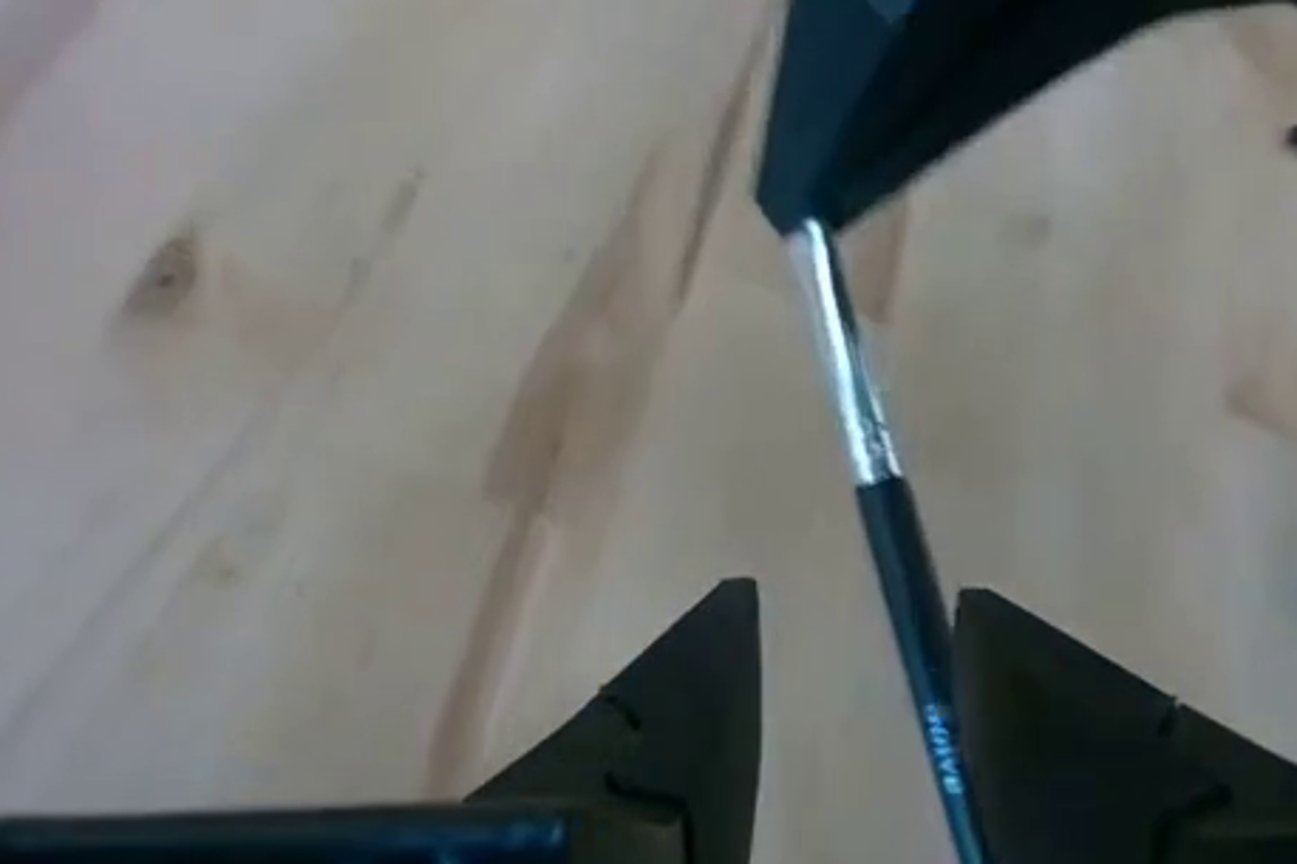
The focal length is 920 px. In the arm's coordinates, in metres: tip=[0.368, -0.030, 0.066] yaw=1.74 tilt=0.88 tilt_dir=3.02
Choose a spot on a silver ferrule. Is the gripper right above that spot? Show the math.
Silver ferrule: pixel (814, 245)
Spot straight below the gripper: (746, 712)
Gap right in the image ≈ -0.008 m (measured parallel to the ground, though from here the point appears right of the landing spot)
Gap up in the image ≈ 0.053 m
Image right, in the arm's axes = (cos(yaw), sin(yaw)) = (cos(1.74), sin(1.74)) = (-0.168, 0.986)
Image up, in the arm's axes = (-sin(yaw), cos(yaw)) = (-0.986, -0.168)
Move = gap right · image right + gap up · image up = -0.008 · (-0.168, 0.986) + 0.053 · (-0.986, -0.168) = (-0.051, -0.017) m
Target = tip + move = (0.368, -0.030) + (-0.051, -0.017) = (0.317, -0.047) m
Length of the move = √((-0.051)² + (-0.017)²) = 0.054 m
Lined up (within 0.02 m)? 0.054 ≥ 0.02, so no
